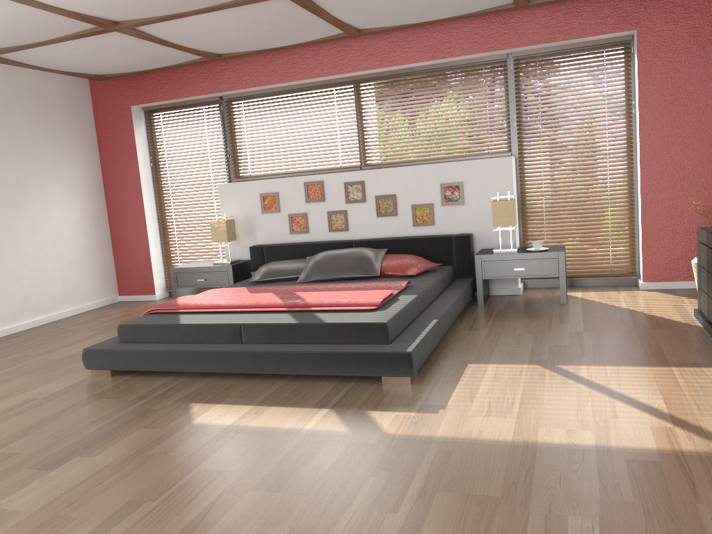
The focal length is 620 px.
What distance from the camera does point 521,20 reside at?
17.0ft

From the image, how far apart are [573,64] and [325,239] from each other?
2690mm

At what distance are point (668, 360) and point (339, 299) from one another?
192 centimetres

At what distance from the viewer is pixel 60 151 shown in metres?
6.26

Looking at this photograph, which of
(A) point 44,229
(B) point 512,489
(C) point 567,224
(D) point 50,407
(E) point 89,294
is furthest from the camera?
(E) point 89,294

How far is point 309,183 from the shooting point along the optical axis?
590cm

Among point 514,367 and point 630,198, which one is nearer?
point 514,367

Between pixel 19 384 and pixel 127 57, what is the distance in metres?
2.90

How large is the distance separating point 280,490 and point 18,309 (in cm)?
450

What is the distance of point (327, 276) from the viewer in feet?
16.6

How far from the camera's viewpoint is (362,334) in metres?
3.47

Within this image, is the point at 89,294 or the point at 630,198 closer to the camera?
the point at 630,198

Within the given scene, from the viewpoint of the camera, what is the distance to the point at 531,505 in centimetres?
201

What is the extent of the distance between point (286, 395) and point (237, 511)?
1.17 meters

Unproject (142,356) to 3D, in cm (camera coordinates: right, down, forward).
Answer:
(-132, 55, 380)

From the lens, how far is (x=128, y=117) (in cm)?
657

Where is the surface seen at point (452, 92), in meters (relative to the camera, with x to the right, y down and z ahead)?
(0.88, -1.59, 5.62)

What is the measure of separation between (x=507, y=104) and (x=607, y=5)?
1.09 m

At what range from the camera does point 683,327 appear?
393 cm

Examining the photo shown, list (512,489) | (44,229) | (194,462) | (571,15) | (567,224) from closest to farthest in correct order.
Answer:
1. (512,489)
2. (194,462)
3. (571,15)
4. (567,224)
5. (44,229)

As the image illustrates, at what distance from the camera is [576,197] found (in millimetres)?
5406

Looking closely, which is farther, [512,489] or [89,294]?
[89,294]

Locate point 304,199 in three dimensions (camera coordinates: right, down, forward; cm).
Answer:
(-50, -65, 595)
